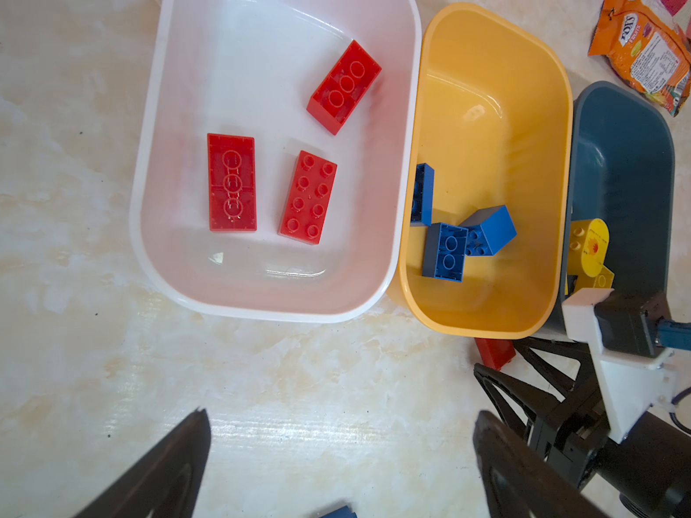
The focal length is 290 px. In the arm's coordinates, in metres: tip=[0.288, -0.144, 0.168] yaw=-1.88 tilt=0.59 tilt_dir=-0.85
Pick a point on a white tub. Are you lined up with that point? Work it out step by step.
White tub: pixel (273, 316)
Where the gripper would land: (275, 329)
Error right in the picture ≈ -0.010 m
Error up in the picture ≈ 0.020 m
Picture right, in the arm's axes = (cos(yaw), sin(yaw)) = (cos(-1.88), sin(-1.88)) = (-0.304, -0.953)
Picture up, in the arm's axes = (-sin(yaw), cos(yaw)) = (0.953, -0.304)
Move = error right × picture right + error up × picture up = -0.010 × (-0.304, -0.953) + 0.020 × (0.953, -0.304) = (0.022, 0.003) m
Goal = tip + move = (0.288, -0.144) + (0.022, 0.003) = (0.310, -0.141) m
Distance to move = √(0.022² + 0.003²) = 0.022 m
Lined up (within 0.02 m)? 0.022 ≥ 0.02, so no
